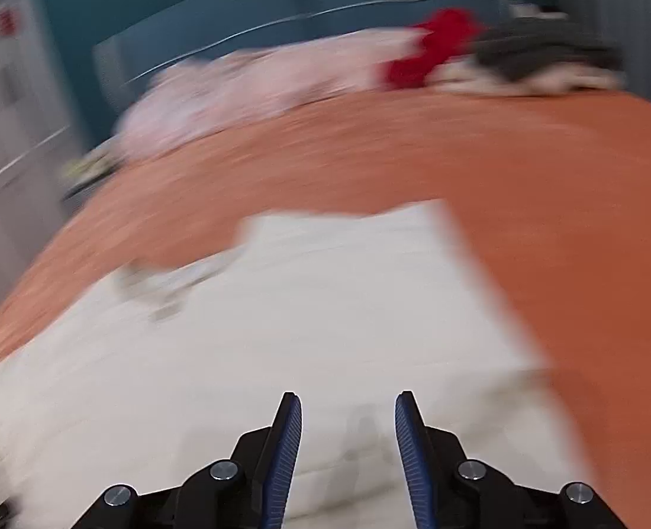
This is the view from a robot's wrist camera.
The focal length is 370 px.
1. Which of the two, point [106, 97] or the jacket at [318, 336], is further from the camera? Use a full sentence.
In this photo, of point [106, 97] and the jacket at [318, 336], the more distant one is point [106, 97].
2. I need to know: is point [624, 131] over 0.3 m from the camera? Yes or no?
yes
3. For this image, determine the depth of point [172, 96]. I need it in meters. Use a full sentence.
Judging by eye, point [172, 96] is 1.127 m from the camera.
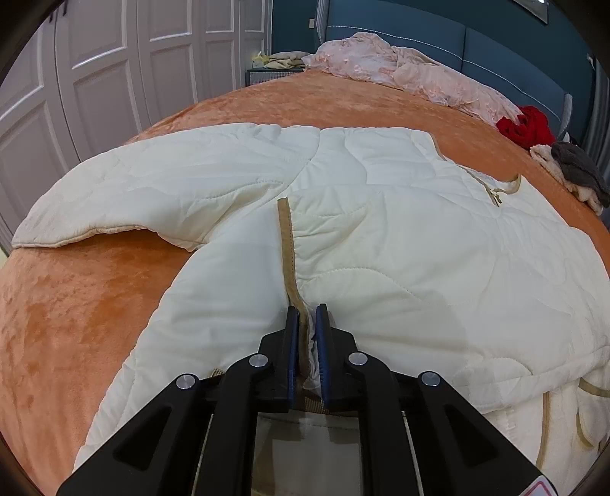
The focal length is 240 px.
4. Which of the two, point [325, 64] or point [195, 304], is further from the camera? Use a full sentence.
In this photo, of point [325, 64] and point [195, 304], the more distant one is point [325, 64].
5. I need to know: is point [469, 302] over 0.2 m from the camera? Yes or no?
no
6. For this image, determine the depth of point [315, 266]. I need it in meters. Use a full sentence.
Judging by eye, point [315, 266] is 0.127 m from the camera.
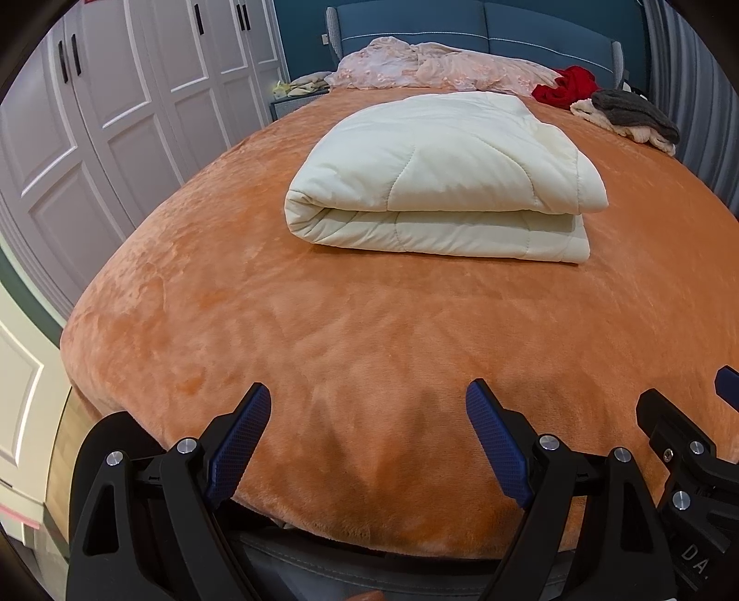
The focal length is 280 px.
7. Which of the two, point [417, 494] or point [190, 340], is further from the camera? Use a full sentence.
In this photo, of point [417, 494] and point [190, 340], the more distant one is point [190, 340].
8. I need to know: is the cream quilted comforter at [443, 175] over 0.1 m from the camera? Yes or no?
yes
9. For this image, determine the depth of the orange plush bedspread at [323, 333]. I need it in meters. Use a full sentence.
Judging by eye, the orange plush bedspread at [323, 333] is 0.184 m from the camera.
